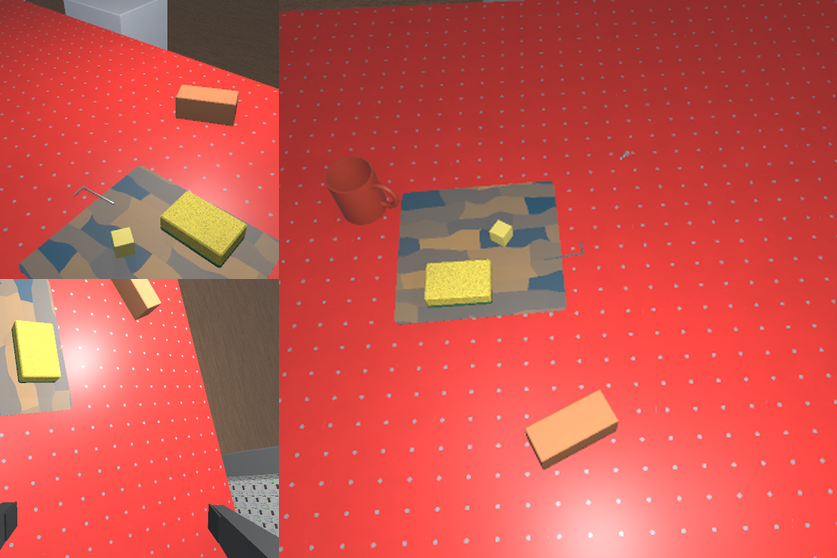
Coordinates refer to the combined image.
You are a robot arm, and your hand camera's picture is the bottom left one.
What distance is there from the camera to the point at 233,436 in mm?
2214

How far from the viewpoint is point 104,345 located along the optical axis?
0.566m

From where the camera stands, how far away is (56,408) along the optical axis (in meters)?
0.473

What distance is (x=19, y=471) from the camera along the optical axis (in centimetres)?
41.5

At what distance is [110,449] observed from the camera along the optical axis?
0.518 metres

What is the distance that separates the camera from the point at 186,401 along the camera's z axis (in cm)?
66.8

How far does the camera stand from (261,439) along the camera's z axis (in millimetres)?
2417

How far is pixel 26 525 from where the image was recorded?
15.95 inches

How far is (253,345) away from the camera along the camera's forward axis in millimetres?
2718
